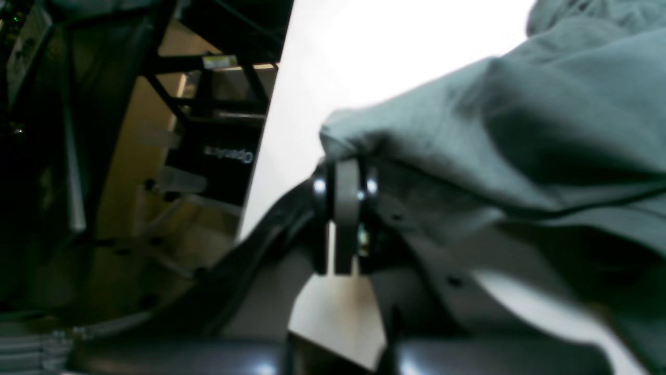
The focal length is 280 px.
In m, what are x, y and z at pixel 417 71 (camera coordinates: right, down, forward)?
(0.081, -0.122, 0.290)

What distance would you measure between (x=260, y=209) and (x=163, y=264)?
66.25 inches

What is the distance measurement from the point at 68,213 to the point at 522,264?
1.710ft

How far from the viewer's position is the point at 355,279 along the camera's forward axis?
11.15 inches

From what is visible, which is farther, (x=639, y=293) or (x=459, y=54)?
(x=459, y=54)

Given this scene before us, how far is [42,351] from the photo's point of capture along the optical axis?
0.419 metres

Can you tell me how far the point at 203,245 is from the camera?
1.642m

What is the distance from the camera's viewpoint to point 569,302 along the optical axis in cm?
20.7

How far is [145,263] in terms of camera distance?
5.760 feet

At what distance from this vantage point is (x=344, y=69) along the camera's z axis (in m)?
0.332

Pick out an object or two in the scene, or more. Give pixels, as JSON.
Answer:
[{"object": "t-shirt", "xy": [521, 129]}]

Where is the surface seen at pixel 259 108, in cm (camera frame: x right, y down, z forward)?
(-22.9, -23.9, 82.2)

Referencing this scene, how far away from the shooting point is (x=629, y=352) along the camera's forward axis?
187mm

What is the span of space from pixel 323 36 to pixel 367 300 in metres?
0.315

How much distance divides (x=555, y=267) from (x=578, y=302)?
27 millimetres

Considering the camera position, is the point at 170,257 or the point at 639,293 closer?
the point at 639,293

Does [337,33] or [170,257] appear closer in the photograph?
[337,33]

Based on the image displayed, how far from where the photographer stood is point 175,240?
1.746 metres
